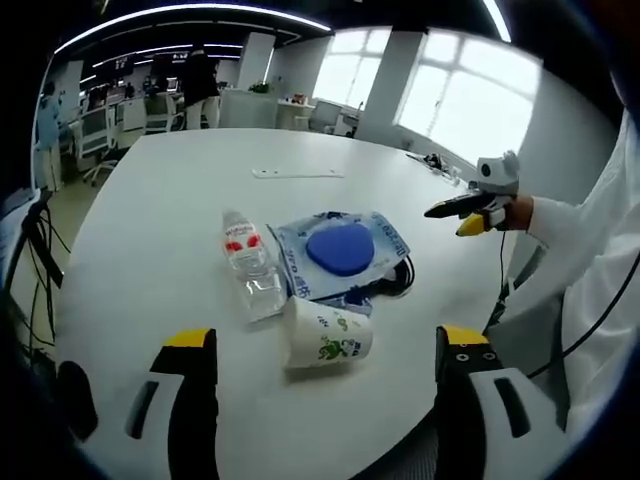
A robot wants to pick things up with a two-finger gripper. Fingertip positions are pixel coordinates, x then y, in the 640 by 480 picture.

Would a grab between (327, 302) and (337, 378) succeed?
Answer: Yes

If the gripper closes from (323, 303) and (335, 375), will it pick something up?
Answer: Yes

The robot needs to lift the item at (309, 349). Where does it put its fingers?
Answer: [[326, 302], [328, 378]]

